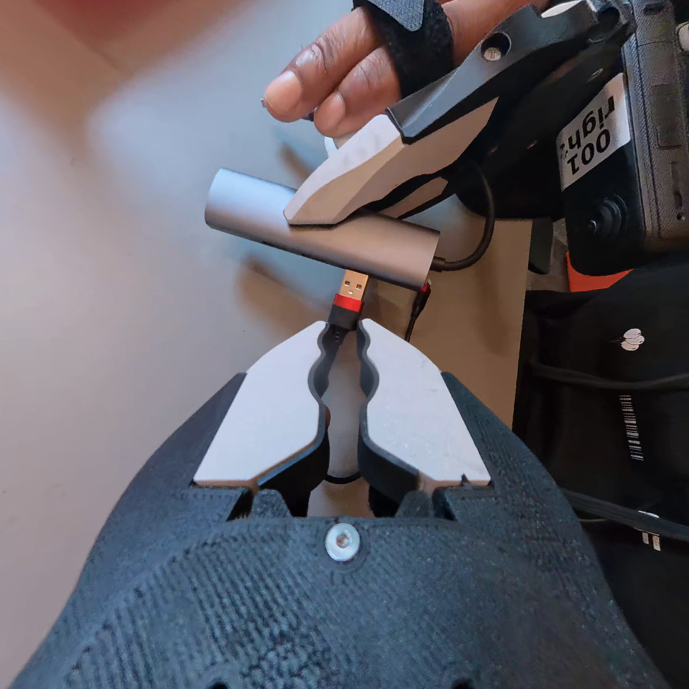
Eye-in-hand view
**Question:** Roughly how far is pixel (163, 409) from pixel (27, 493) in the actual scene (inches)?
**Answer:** 2.2 inches

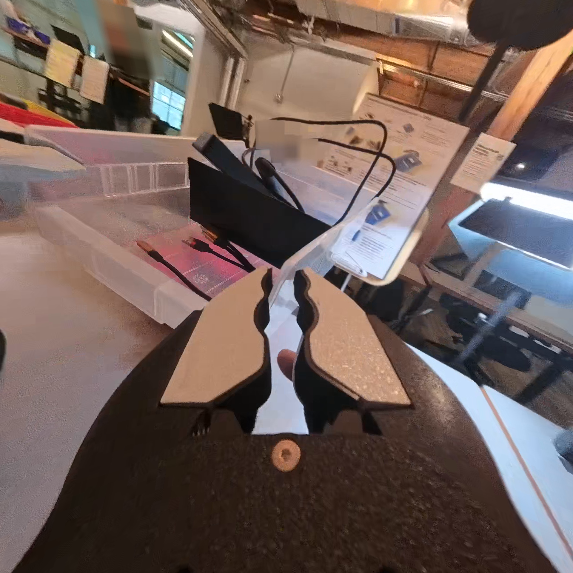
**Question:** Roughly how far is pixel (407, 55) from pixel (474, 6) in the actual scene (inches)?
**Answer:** 144.1 inches

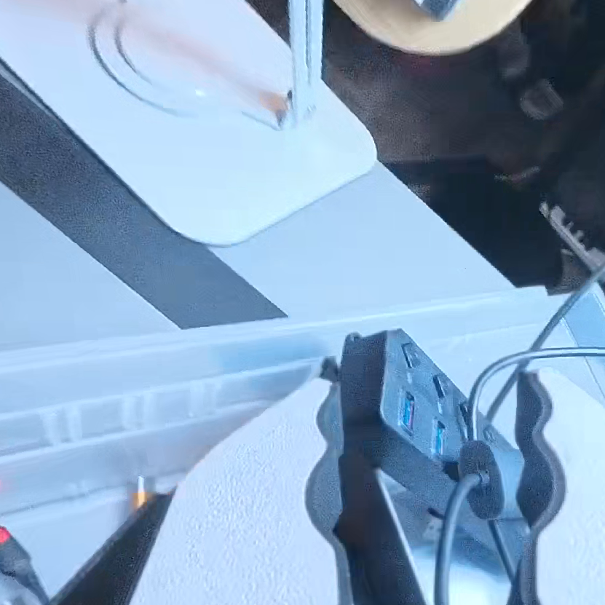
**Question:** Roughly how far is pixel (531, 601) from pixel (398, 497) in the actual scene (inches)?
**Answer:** 7.2 inches

